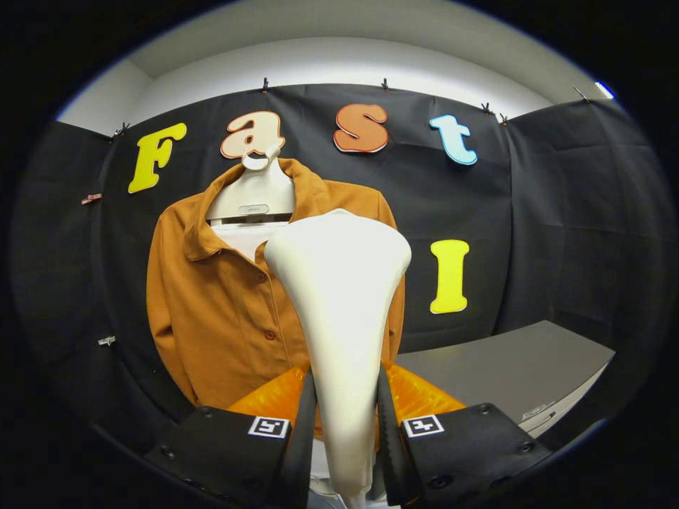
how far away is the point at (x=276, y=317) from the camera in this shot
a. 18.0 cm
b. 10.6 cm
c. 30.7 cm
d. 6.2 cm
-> c. 30.7 cm
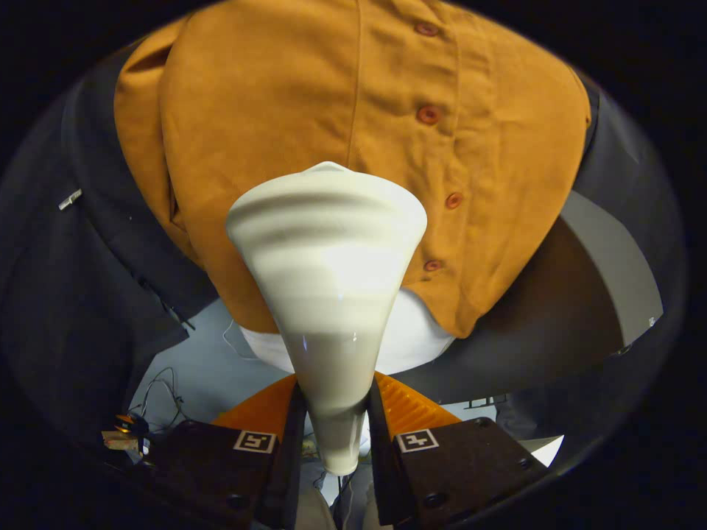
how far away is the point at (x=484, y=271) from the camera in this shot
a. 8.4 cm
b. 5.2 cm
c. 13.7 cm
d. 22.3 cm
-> d. 22.3 cm
